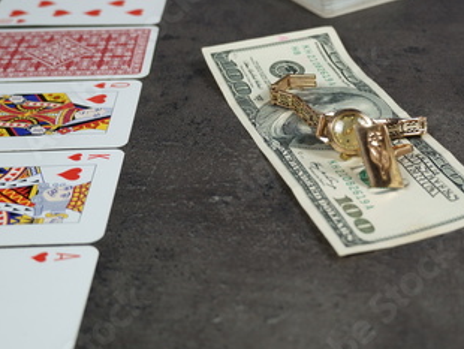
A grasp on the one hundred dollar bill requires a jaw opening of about 5.7 cm.
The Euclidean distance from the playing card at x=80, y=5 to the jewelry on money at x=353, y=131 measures 20.2 cm.
